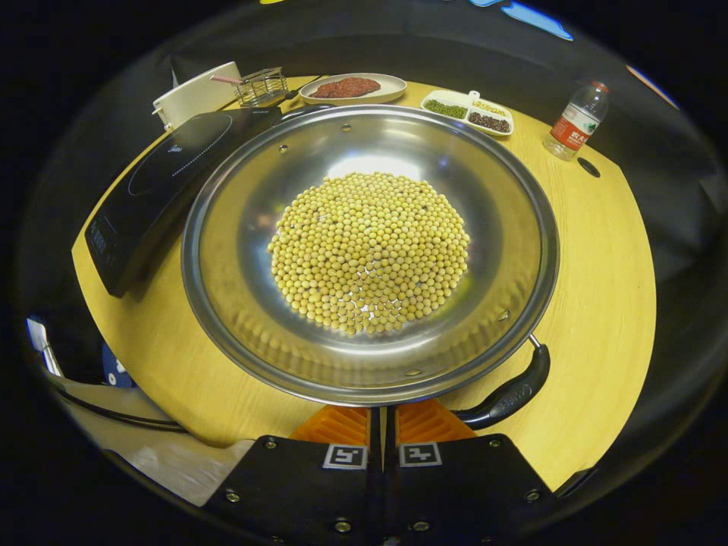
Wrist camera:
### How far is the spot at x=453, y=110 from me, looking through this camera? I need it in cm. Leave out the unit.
30.2

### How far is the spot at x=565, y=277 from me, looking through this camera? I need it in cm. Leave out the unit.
19.3

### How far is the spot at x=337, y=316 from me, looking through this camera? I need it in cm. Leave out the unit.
16.3

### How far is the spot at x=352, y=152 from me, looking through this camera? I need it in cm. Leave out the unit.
19.6

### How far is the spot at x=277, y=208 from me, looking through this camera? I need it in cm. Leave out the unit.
18.9

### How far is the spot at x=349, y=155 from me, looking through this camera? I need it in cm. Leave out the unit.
19.7

